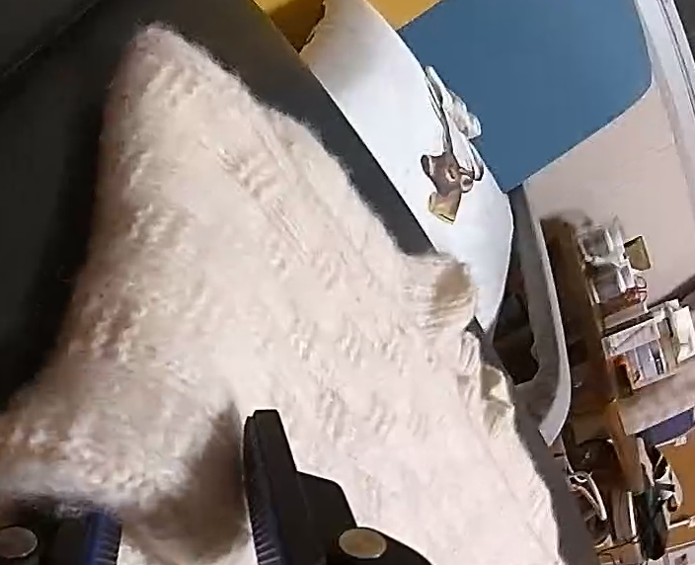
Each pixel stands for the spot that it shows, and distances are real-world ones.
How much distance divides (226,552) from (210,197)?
0.291 feet

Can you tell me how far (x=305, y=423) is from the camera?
15.6 centimetres

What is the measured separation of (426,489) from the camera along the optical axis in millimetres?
211

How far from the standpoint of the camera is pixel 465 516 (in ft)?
0.777

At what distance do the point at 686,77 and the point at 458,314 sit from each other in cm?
134.2

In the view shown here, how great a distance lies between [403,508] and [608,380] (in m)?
1.125

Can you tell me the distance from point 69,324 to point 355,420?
0.094 metres

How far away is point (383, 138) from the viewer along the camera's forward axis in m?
0.736

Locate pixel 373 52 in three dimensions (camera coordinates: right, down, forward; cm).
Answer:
(4.5, -29.6, 76.0)

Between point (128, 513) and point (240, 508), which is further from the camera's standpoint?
point (240, 508)

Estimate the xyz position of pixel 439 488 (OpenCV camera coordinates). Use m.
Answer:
(0.038, 0.076, 0.220)

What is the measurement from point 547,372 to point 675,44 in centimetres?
92.3

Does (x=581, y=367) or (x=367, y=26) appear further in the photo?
(x=581, y=367)

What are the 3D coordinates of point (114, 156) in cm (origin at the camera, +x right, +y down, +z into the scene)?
(-5.9, -3.2, 14.5)

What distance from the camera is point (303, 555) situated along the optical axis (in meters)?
0.083

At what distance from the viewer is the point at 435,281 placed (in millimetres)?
303

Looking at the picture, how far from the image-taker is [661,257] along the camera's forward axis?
5.088 ft

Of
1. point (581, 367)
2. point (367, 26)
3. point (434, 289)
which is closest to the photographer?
point (434, 289)

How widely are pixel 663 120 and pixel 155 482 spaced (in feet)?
4.999

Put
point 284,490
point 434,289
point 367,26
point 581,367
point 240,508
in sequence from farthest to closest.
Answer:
point 581,367 → point 367,26 → point 434,289 → point 240,508 → point 284,490

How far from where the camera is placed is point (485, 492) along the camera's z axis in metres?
0.263

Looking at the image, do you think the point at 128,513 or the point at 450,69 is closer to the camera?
the point at 128,513

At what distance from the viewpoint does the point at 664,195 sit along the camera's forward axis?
1.437 metres
